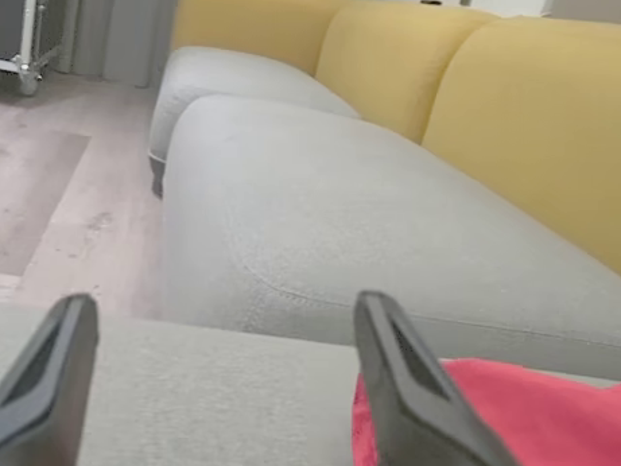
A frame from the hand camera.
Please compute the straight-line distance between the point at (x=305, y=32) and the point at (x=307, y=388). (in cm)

Estimated: 255.5 centimeters.

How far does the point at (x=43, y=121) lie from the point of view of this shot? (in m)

It's 2.290 meters away.

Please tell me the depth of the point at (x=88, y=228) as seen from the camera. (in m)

It's 1.495 meters away.

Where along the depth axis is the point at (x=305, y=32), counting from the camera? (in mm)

2757 millimeters from the camera.

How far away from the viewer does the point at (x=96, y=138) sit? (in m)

2.258 meters from the camera.

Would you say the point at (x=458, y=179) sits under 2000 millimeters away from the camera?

yes

